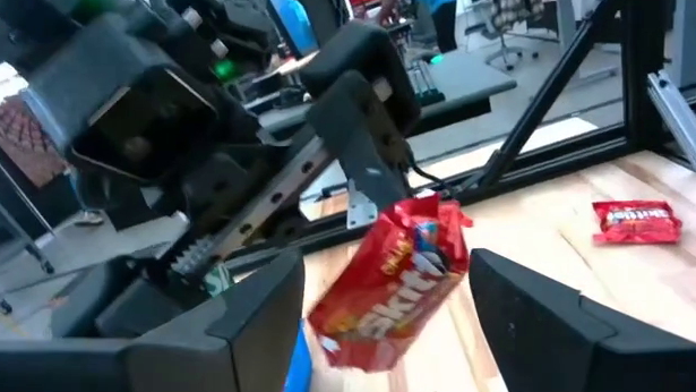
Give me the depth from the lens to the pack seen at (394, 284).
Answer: The camera is 0.103 meters from the pack seen at (394, 284).
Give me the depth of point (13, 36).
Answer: The camera is 0.151 meters from point (13, 36).
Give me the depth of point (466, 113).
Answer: The camera is 0.828 meters from point (466, 113).
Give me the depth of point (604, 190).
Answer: The camera is 0.463 meters from point (604, 190).
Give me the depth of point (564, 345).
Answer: The camera is 0.064 meters from point (564, 345).
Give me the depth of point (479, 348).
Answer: The camera is 0.334 meters from point (479, 348).
